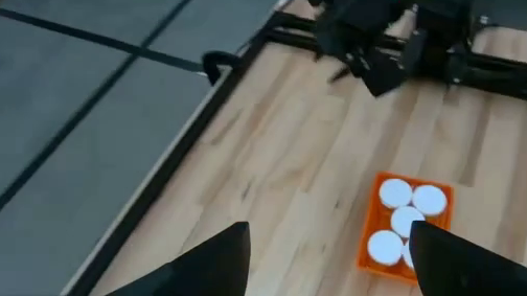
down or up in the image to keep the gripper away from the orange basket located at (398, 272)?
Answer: Up.
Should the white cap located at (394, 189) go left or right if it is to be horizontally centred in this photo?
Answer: Left.
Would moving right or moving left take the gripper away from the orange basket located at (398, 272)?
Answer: Left.
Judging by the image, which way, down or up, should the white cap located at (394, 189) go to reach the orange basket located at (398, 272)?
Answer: Down.
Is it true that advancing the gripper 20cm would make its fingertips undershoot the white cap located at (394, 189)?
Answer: Yep.
